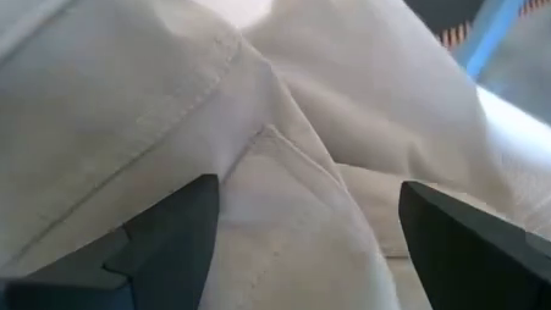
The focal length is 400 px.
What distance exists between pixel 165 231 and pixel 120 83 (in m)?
0.058

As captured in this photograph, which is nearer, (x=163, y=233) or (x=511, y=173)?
(x=163, y=233)

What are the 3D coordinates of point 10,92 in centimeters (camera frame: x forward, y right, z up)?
(10.3, -7.1, 1.7)

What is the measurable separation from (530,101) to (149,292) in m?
2.035

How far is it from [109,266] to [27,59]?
0.242 feet

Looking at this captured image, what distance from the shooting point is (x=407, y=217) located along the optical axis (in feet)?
0.343

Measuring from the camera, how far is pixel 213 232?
10.6 centimetres

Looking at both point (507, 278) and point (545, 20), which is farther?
point (545, 20)

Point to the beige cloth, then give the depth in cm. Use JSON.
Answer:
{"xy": [126, 65], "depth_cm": 11.4}

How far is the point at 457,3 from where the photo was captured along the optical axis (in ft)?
7.336

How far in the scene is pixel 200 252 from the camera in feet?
0.310

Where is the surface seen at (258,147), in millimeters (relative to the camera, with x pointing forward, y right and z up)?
(130, -6, 3)

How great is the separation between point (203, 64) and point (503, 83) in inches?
78.87

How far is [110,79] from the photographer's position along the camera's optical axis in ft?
0.368

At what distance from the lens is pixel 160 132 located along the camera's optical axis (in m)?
0.114

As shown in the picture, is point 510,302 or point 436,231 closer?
point 510,302

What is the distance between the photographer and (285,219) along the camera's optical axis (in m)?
0.123

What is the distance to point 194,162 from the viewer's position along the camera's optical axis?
0.117 meters
